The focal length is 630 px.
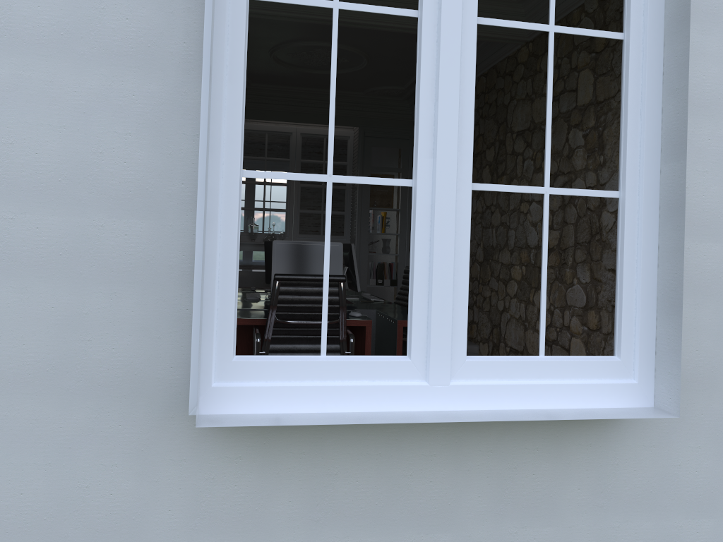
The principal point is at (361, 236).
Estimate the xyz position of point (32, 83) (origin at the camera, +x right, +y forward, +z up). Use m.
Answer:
(-0.99, 1.88, 0.46)

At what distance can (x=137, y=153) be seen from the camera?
1.94m

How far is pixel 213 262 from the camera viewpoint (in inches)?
72.7

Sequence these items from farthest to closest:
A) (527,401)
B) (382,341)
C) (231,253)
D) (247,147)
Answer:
(247,147), (382,341), (527,401), (231,253)

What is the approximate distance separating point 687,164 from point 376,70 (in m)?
4.47

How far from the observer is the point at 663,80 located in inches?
84.1

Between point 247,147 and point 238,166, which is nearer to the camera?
point 238,166

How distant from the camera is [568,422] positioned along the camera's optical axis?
2.21m

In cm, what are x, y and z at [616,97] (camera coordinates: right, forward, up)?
(145, 356, 79)

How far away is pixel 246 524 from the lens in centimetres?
199

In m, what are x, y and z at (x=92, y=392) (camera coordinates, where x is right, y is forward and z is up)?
(-0.82, 1.91, -0.48)

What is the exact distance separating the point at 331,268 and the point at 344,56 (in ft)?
8.37

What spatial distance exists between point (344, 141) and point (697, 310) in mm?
6058

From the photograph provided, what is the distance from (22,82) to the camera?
1879 mm

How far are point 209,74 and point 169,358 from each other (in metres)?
0.88

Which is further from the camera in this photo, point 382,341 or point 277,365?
point 382,341

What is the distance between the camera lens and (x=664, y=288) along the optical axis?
2090 mm

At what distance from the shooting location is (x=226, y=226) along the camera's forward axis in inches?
73.7

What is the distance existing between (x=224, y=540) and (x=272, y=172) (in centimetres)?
117

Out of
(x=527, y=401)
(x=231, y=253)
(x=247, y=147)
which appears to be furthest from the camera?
(x=247, y=147)

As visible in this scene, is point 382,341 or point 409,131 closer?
point 382,341

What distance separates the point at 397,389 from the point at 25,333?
1.14 m

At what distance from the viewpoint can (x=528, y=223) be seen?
459 centimetres
